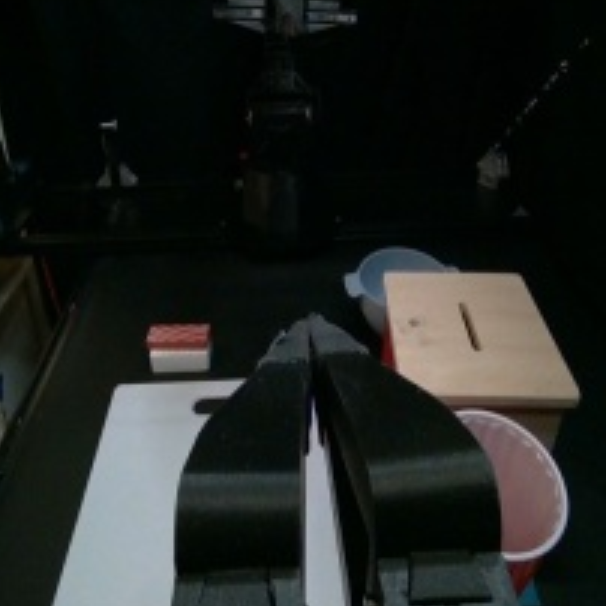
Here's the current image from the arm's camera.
Which lies at a shorter distance from the camera: the spot at pixel (487, 508) or the spot at pixel (91, 568)? -> The spot at pixel (487, 508)
Which lies at a shorter distance from the camera: the spot at pixel (22, 541) or the spot at pixel (562, 121)? -> The spot at pixel (22, 541)
What distance is there between the spot at pixel (487, 508) and the spot at pixel (358, 322)? Round it. Spell it out. -> Fifty-nine centimetres
How far off is the spot at pixel (565, 46) from whoever took this picture? Round it. Spell it out. -> Seventy-three centimetres
What distance is the spot at pixel (274, 319) from the camera at? Round it. Spell it out. -> Sixty-six centimetres
The spot at pixel (562, 121) to the spot at pixel (22, 541), how far? Round it. Spell it out. -> Eighty-three centimetres
Let me know the depth of the spot at pixel (358, 322). Round it. Spell it out. -> Sixty-six centimetres
